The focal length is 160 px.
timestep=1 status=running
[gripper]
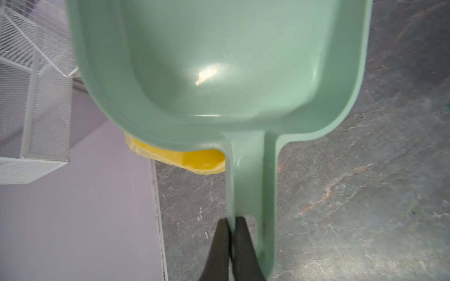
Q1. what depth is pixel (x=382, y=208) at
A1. 0.311 m

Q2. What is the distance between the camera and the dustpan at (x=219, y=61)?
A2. 0.096 m

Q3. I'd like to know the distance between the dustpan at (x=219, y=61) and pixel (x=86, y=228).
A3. 0.553 m

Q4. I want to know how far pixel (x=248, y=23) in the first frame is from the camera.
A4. 0.095 m

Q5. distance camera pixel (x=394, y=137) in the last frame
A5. 0.320 m

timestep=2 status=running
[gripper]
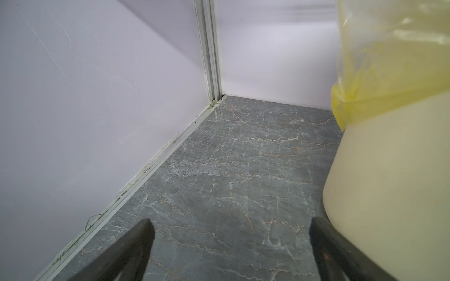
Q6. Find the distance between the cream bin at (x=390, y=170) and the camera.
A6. 0.112 m

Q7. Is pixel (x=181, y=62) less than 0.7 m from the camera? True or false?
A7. true

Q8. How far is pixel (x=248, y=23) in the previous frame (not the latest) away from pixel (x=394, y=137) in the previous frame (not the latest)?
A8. 0.401 m

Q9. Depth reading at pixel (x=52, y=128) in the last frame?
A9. 0.206 m

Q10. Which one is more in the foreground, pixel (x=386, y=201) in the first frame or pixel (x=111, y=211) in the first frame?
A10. pixel (x=386, y=201) in the first frame

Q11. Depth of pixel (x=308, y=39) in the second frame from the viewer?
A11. 0.348 m

